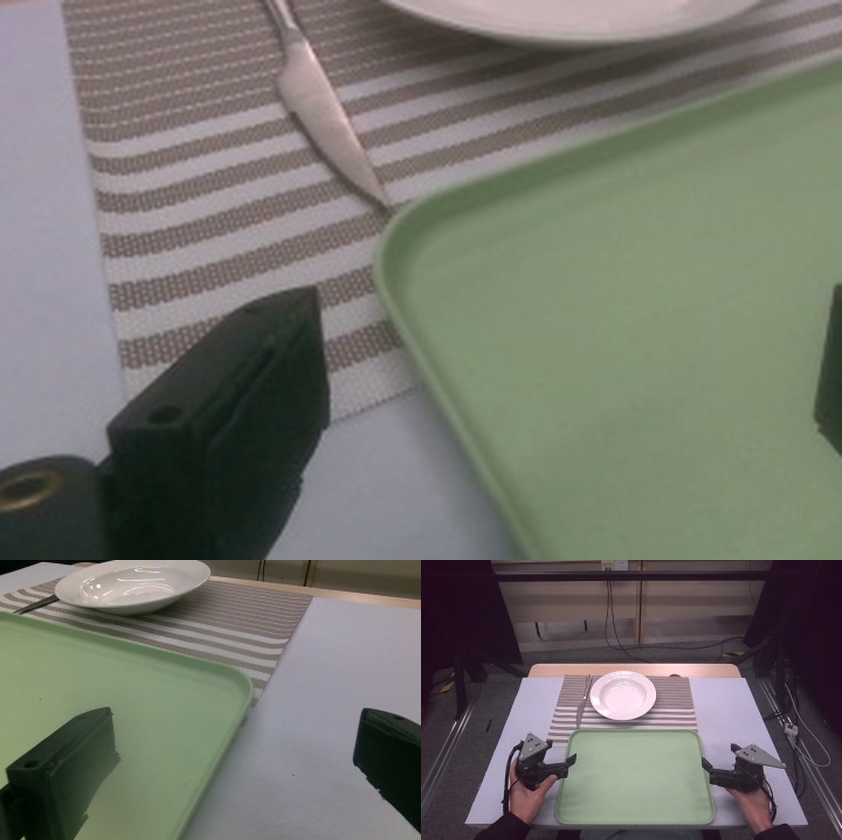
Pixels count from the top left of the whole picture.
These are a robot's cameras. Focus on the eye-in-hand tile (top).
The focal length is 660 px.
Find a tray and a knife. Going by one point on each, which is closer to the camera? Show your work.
Tray: at (777, 221), depth ≈ 22.3 cm
Knife: at (313, 92), depth ≈ 26.8 cm
Depths: 22.3 < 26.8
Answer: tray
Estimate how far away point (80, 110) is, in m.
0.256
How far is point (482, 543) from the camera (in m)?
0.155
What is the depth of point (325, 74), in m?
0.281
